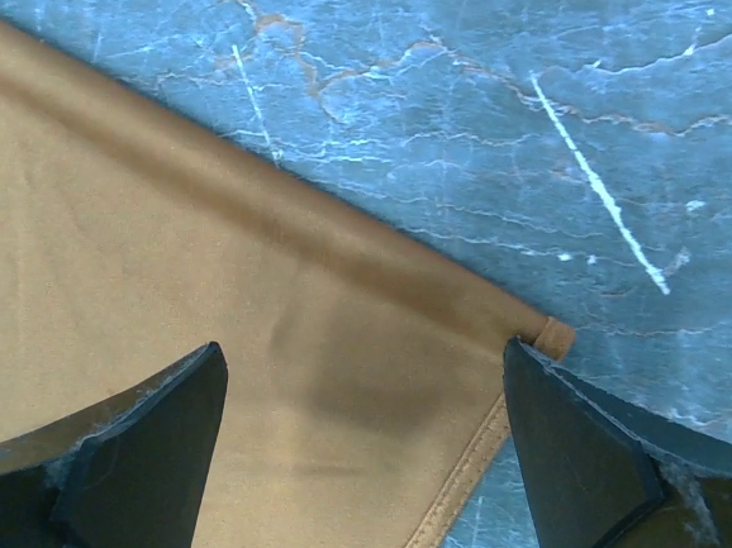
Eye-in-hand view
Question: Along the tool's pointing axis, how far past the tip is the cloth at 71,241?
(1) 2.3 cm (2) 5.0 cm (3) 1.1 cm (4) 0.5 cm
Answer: (2)

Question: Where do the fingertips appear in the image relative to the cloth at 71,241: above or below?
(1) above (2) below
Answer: (2)

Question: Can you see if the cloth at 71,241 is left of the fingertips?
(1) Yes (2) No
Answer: (1)

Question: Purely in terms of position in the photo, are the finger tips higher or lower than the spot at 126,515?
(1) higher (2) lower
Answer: (1)

